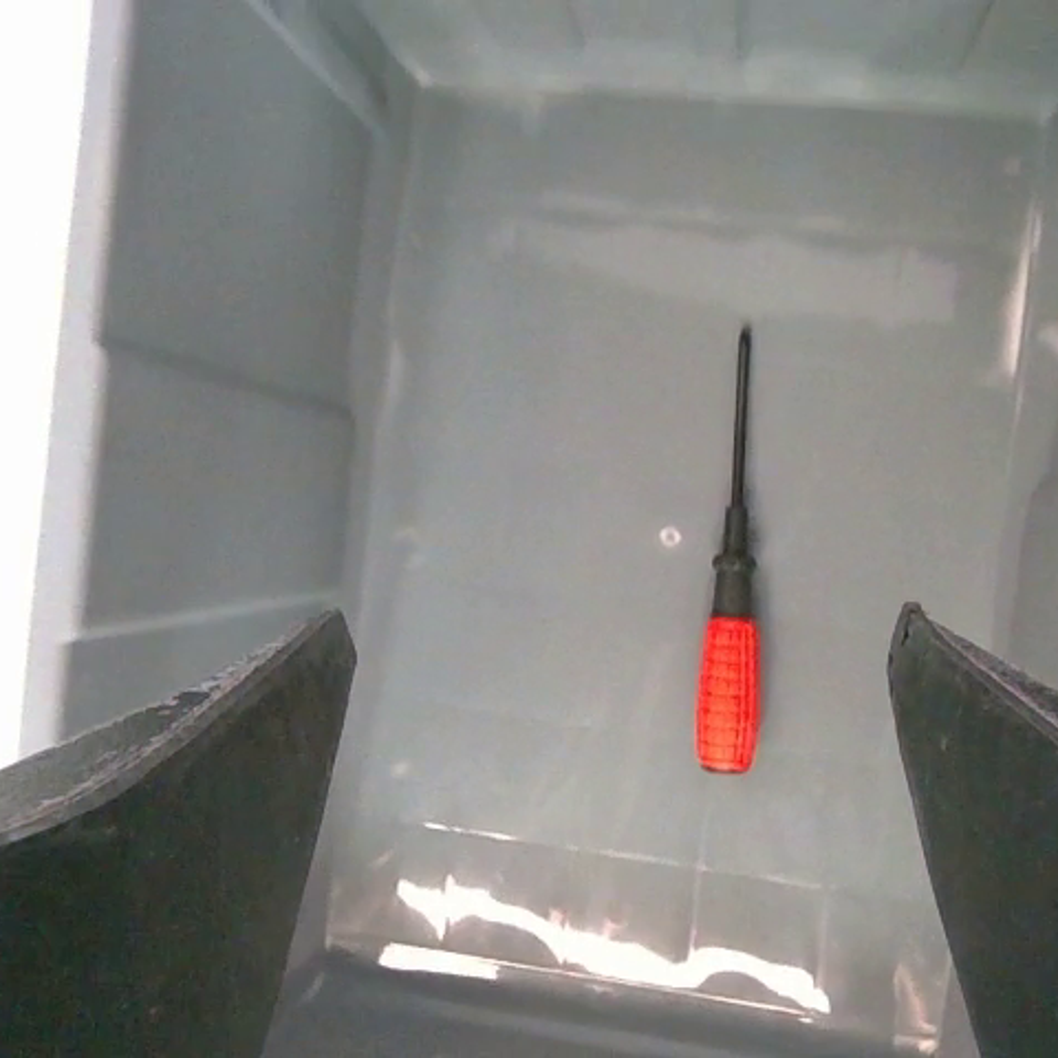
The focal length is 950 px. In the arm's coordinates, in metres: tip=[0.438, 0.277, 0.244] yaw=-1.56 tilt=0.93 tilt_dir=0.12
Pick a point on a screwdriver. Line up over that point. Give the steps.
Screwdriver: at (730, 640)
Where the gripper would land: (701, 591)
Gap right in the picture ~ 0.012 m
Gap up in the picture ~ -0.017 m
Picture right, in the arm's axes = (cos(yaw), sin(yaw)) = (cos(-1.56), sin(-1.56)) = (0.011, -1.000)
Picture up, in the arm's axes = (-sin(yaw), cos(yaw)) = (1.000, 0.011)
Move = gap right * picture right + gap up * picture up = 0.012 * (0.011, -1.000) + (-0.017) * (1.000, 0.011) = (-0.017, -0.012) m
Goal = tip + move = (0.438, 0.277) + (-0.017, -0.012) = (0.421, 0.265) m
Distance to move = sqrt((-0.017)**2 + (-0.012)**2) = 0.021 m
Lined up before the move (within 0.02 m)? 0.021 >= 0.02, so no
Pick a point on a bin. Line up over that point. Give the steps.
Bin: at (214, 439)
Where the gripper would land: (701, 591)
Gap right in the picture ~ -0.138 m
Gap up in the picture ~ 0.046 m
Picture right, in the arm's axes = (cos(yaw), sin(yaw)) = (cos(-1.56), sin(-1.56)) = (0.011, -1.000)
Picture up, in the arm's axes = (-sin(yaw), cos(yaw)) = (1.000, 0.011)
Move = gap right * picture right + gap up * picture up = -0.138 * (0.011, -1.000) + 0.046 * (1.000, 0.011) = (0.044, 0.139) m
Goal = tip + move = (0.438, 0.277) + (0.044, 0.139) = (0.482, 0.416) m
Distance to move = sqrt(0.044**2 + 0.139**2) = 0.146 m
Lined up before the move (within 0.02 m)? 0.146 >= 0.02, so no
